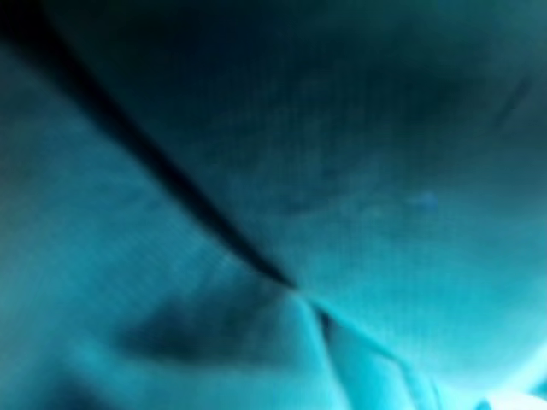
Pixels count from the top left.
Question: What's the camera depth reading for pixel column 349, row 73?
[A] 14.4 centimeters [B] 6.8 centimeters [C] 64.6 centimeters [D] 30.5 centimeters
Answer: B

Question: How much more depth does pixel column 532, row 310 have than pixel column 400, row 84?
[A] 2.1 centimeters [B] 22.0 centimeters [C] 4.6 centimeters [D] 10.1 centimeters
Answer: A

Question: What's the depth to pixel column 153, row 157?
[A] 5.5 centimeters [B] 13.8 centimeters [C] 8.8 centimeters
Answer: C

